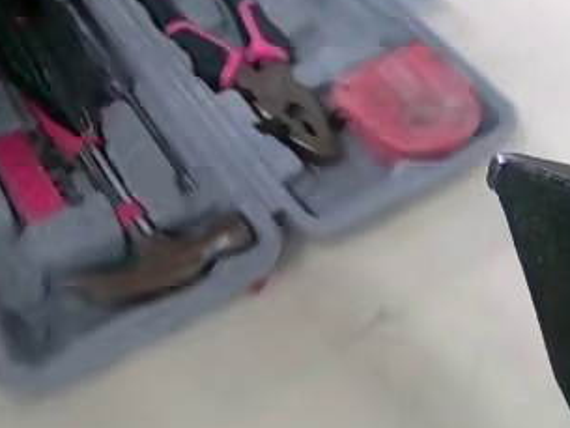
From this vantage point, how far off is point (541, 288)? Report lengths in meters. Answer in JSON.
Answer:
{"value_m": 0.099}
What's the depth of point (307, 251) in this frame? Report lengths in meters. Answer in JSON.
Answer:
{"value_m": 0.303}
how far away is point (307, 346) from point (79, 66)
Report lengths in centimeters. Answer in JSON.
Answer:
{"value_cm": 14.9}
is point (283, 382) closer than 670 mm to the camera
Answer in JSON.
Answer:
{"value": true}
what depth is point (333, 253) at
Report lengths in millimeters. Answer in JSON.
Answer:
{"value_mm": 304}
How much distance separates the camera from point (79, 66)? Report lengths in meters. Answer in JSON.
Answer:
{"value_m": 0.304}
